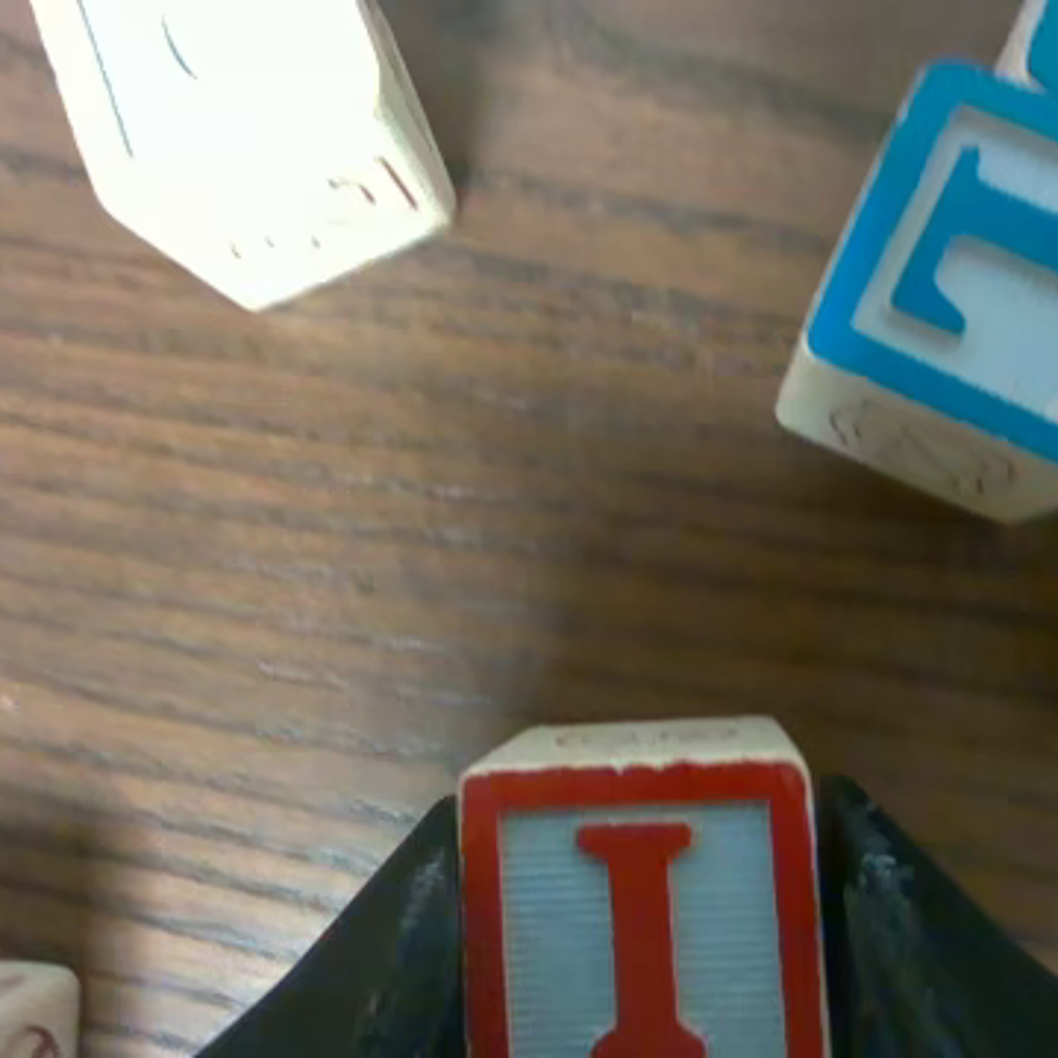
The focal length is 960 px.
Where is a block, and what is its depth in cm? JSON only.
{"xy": [642, 894], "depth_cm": 7.7}
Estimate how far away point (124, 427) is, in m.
0.118
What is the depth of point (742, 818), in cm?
7.8
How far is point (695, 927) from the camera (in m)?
0.076
